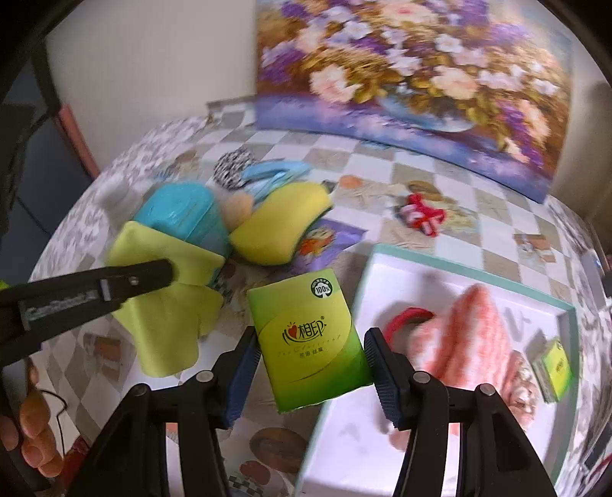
will need to grip the green tissue pack, how wide is it
Report lengths in millimeters. -> About 45 millimetres.
Tell which is farther away: the yellow sponge or the blue cloth. -> Looks like the blue cloth.
Is the green tissue pack nearer the camera than the teal toy chest, or is it the reverse? -> Going with the green tissue pack.
The pink towel and the red-white toy: which one is nearer to the camera? -> The pink towel, I think.
